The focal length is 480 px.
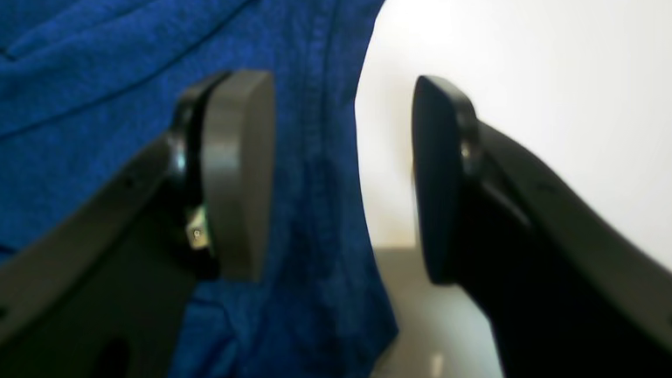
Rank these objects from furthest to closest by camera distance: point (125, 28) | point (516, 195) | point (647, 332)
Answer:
point (125, 28), point (516, 195), point (647, 332)

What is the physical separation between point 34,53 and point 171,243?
0.381 feet

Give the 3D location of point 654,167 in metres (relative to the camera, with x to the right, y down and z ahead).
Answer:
(0.122, -0.008, 0.182)

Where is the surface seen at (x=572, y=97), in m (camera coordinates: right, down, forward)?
(0.092, -0.036, 0.183)

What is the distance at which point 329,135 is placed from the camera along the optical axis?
16.2 centimetres

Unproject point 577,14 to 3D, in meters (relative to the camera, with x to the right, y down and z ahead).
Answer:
(0.093, -0.067, 0.180)

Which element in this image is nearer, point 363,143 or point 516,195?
point 516,195

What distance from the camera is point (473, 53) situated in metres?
0.185

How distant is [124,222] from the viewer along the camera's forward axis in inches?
2.88

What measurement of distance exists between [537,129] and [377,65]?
0.068 meters

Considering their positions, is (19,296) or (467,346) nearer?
(19,296)

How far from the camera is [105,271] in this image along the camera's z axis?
67mm

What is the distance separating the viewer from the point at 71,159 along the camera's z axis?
6.39 inches

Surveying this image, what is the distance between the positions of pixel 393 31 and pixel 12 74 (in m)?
0.137

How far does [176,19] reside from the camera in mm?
156

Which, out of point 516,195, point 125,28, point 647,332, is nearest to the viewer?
point 647,332

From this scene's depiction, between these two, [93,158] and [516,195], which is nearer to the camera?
[516,195]

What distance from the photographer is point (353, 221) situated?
165 millimetres

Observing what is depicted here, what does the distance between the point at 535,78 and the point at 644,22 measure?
0.045 metres

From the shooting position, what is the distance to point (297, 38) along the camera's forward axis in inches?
6.58

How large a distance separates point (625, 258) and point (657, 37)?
0.157 meters

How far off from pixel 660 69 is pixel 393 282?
5.17 inches

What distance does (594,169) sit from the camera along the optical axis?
0.606 ft
